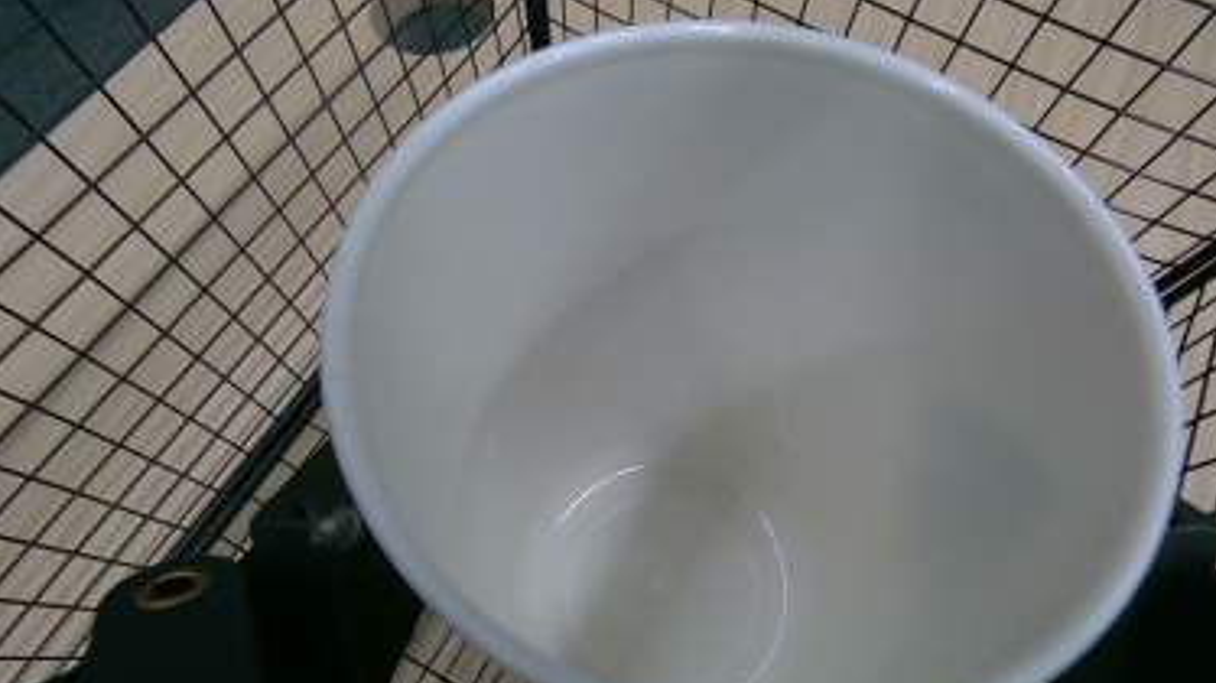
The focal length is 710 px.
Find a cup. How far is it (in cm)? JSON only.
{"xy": [755, 395], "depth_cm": 10.4}
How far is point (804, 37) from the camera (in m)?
0.064
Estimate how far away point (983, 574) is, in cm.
6.2
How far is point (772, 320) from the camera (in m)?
0.091
